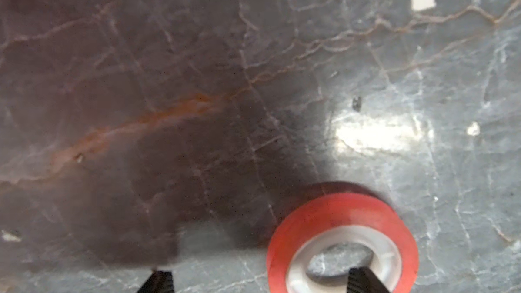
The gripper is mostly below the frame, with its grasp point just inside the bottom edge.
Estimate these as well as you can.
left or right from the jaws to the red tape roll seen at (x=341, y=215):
Right.
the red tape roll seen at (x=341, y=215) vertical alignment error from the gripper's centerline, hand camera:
Up 0.02 m.
